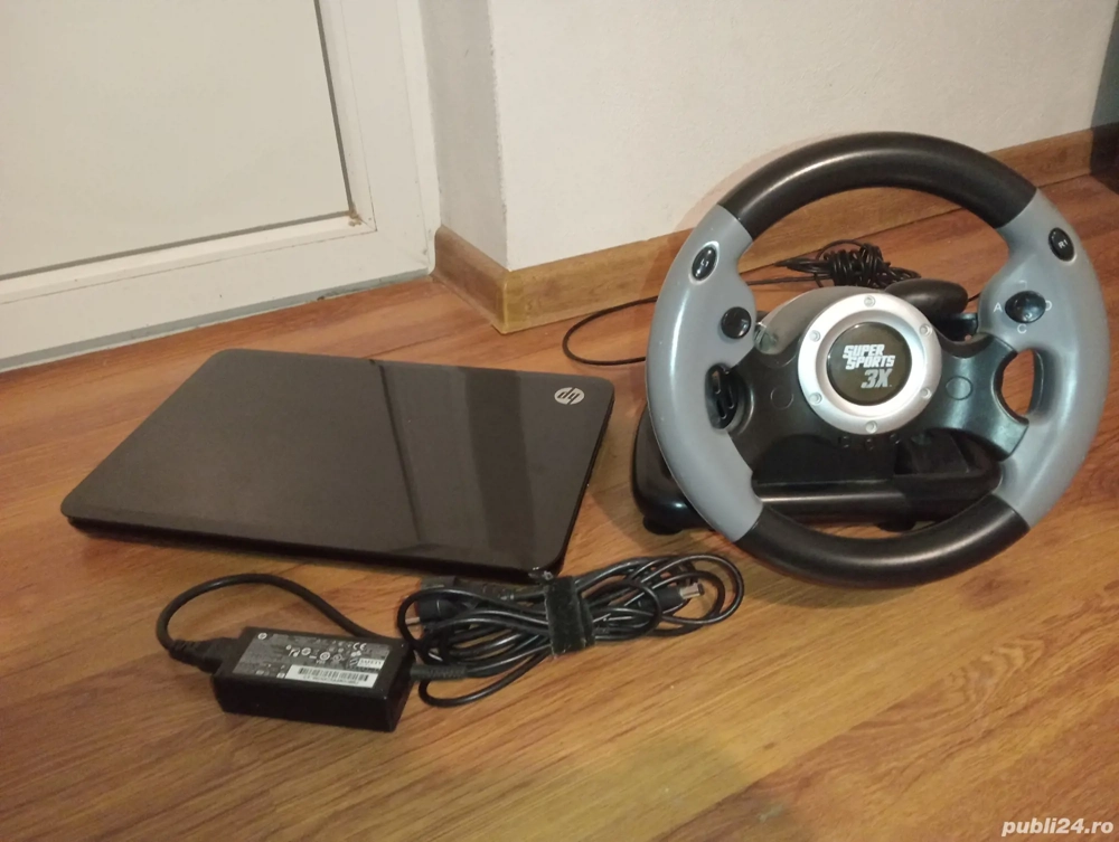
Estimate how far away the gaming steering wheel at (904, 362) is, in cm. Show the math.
Edges: (648, 359), (1111, 359)
Actual size ~ 27.2 cm
Size in pixels = 1111 - 648 = 463 px
Focal length ~ 910 px
Distance = focal length * actual size / size in pixels = 910 * 27.2 / 463 = 53.5 cm
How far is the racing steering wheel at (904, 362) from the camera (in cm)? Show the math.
Edges: (648, 359), (1111, 359)
Actual size ~ 27.2 cm
Size in pixels = 1111 - 648 = 463 px
Distance = focal length * actual size / size in pixels = 910 * 27.2 / 463 = 53.5 cm
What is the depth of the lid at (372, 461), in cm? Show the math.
Edges: (92, 471), (580, 509)
Actual size ~ 39.5 cm
Size in pixels = sqrt((580 - 92)**2 + (509 - 471)**2) = 489 px
Distance = focal length * actual size / size in pixels = 910 * 39.5 / 489 = 73.5 cm
